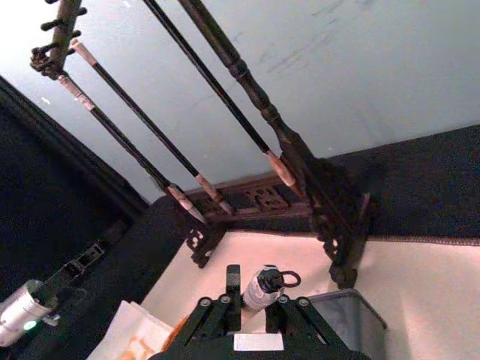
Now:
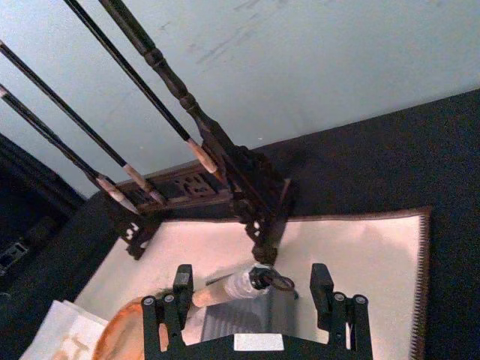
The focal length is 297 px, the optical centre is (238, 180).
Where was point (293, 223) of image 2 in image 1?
[374, 243]
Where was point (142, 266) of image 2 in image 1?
[206, 275]
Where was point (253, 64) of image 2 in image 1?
[328, 71]
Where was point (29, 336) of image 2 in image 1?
[100, 333]
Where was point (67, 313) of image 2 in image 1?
[134, 315]
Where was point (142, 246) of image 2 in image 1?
[206, 254]
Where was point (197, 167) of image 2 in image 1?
[272, 179]
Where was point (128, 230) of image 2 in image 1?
[194, 238]
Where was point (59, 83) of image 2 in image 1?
[134, 96]
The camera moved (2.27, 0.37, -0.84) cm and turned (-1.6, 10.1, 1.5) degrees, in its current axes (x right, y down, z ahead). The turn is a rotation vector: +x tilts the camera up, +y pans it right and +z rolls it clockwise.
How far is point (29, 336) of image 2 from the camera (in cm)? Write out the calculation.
Same point in image 1: (100, 333)
Lens distortion: small
Corrected for the turn = (100, 333) rotated by (1.6, -10.1, -1.5) degrees = (37, 343)
Shift in x = 37 - 29 = 8 px, too small to triangulate
Depth by eye ≈ 49.2 cm
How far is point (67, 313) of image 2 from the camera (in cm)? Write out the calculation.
Same point in image 1: (134, 315)
Lens distortion: small
Corrected for the turn = (134, 315) rotated by (1.6, -10.1, -1.5) degrees = (76, 319)
Shift in x = 76 - 67 = 9 px, too small to triangulate
Depth by eye ≈ 45.4 cm
